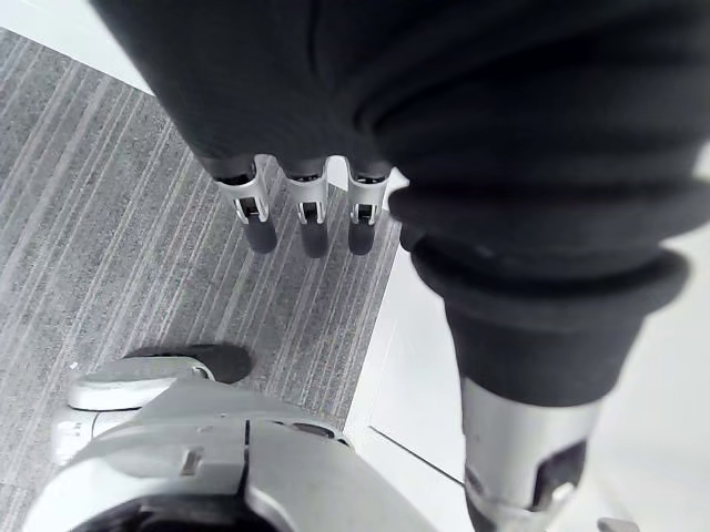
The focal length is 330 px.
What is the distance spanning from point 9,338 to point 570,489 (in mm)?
629

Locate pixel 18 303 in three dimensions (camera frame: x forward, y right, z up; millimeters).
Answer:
(445, -461, -38)

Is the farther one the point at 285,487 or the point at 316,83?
the point at 285,487

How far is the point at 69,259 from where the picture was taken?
0.469 metres

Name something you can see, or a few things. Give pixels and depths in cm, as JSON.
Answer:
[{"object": "grey floor", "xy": [134, 222], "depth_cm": 50.0}]

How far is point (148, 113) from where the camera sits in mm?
514

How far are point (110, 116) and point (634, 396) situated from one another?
68.7 cm

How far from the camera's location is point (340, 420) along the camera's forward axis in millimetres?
599

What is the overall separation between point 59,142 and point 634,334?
660 mm

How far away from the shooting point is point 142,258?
1.646ft

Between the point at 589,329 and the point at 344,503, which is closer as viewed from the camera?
the point at 589,329

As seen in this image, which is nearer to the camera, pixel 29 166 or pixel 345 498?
pixel 345 498

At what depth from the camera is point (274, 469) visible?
9.8 cm

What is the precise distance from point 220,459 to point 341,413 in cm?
53.5

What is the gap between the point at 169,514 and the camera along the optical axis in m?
0.085

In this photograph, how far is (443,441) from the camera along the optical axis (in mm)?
385

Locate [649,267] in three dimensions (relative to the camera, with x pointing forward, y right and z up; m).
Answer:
(0.060, 0.051, 0.001)

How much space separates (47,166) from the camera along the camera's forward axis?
1.525ft
